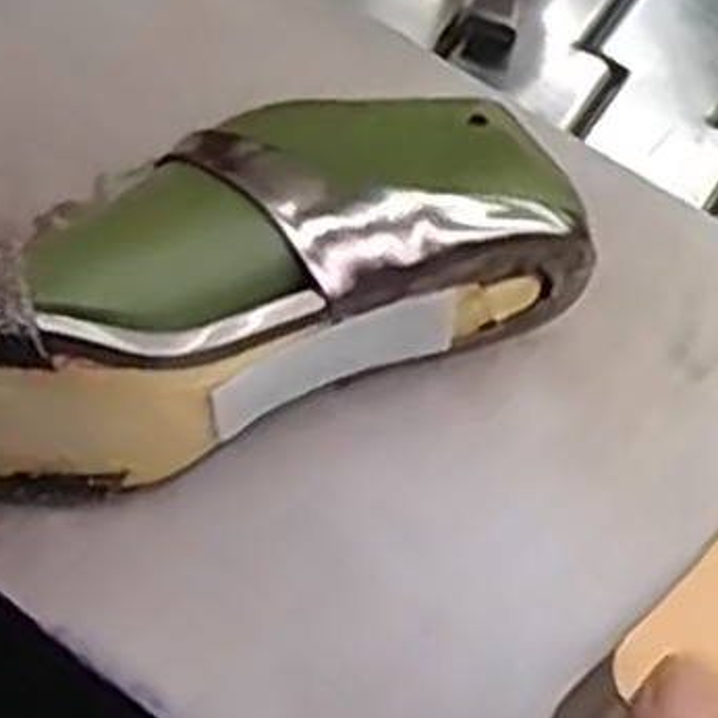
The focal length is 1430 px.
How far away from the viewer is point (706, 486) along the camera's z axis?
0.486 metres

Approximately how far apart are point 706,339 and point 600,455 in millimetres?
60

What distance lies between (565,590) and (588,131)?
21.5 centimetres

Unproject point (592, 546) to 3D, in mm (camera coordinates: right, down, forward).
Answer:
(76, 62, 476)

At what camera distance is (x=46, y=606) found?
17.81 inches

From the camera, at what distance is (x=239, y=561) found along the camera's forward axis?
1.530 feet

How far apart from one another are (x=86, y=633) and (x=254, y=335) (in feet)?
0.369

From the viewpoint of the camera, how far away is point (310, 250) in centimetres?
43.7

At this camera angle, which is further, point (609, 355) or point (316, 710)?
point (609, 355)

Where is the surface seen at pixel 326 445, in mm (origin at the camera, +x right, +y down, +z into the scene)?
(-11, 29, 479)

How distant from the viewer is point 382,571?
1.546ft

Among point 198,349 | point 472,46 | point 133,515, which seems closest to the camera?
point 198,349

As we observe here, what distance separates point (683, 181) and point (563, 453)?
0.537 feet

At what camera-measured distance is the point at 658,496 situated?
19.04 inches

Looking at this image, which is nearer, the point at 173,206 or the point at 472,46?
the point at 173,206

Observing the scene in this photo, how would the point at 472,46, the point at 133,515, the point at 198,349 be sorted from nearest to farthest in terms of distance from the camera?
the point at 198,349
the point at 133,515
the point at 472,46

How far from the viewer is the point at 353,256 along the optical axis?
438mm

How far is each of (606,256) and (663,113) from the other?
120mm

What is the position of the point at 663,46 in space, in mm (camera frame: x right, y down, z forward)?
(129, -133, 616)

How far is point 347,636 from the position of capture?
464 mm

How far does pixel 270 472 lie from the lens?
1.557 ft

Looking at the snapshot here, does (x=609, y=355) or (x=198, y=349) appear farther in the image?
(x=609, y=355)

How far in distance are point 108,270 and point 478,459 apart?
146 mm
